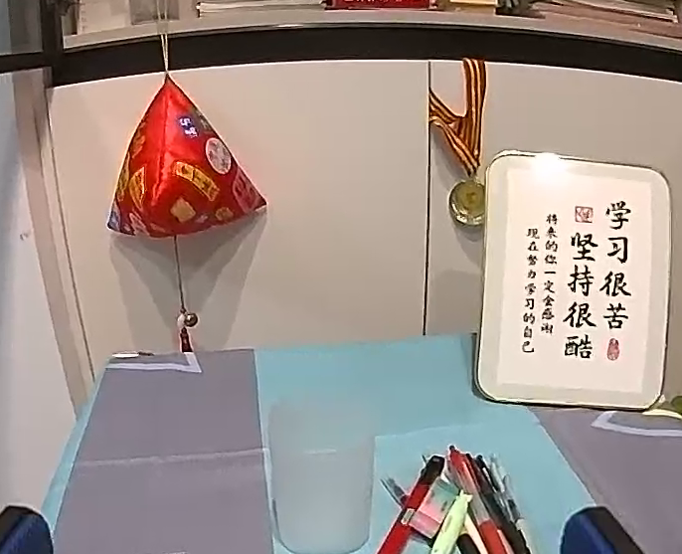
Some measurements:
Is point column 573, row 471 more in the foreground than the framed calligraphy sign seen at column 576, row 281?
yep
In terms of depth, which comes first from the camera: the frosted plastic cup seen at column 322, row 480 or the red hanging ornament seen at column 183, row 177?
the frosted plastic cup
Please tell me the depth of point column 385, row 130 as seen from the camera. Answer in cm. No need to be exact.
82 centimeters
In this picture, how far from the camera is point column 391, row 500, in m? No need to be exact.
0.45 meters
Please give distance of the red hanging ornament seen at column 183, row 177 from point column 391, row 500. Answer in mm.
428 millimeters
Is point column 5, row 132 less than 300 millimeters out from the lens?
nope
